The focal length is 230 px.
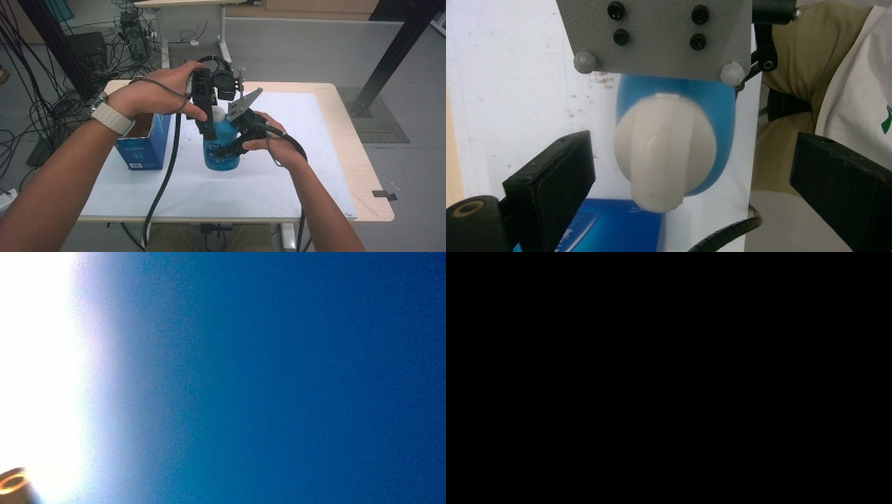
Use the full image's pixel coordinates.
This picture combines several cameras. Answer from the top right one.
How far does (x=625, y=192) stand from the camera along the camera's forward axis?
0.385 metres

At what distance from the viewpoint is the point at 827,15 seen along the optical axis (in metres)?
0.400

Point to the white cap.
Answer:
(664, 152)

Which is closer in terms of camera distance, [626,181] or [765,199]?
[626,181]

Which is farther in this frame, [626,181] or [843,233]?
[626,181]

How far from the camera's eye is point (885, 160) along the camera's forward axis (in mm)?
327

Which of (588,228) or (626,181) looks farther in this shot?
(626,181)

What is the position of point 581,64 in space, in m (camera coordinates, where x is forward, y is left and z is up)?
(0.095, 0.036, 0.026)

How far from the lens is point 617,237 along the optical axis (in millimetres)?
291

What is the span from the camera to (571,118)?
14.47 inches

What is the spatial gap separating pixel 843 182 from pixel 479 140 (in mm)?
493

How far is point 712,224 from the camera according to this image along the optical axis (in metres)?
0.384

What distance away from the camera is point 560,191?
74 mm

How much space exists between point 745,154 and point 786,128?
0.186 meters

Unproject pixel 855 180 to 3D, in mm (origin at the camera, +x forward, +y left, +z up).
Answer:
(64, -53, -15)

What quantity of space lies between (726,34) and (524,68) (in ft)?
1.225

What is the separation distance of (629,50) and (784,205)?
3.945 ft

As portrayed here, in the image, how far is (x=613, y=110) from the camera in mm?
360
